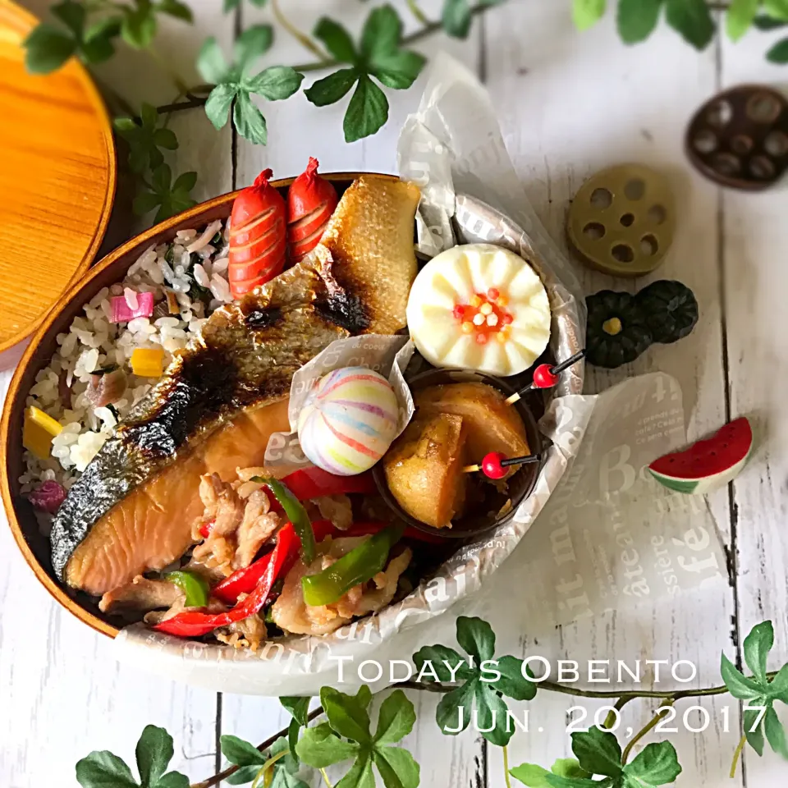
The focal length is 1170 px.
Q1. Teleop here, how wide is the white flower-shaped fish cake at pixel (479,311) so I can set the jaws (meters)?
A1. The white flower-shaped fish cake at pixel (479,311): about 0.039 meters.

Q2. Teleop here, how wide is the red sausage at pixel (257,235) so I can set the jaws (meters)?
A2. The red sausage at pixel (257,235): about 0.016 meters.

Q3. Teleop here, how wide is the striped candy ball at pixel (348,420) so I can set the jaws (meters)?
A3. The striped candy ball at pixel (348,420): about 0.029 meters.

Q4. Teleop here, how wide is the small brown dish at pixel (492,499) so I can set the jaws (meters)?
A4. The small brown dish at pixel (492,499): about 0.045 meters.

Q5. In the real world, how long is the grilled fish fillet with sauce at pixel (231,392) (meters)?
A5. Probably 0.146 meters.

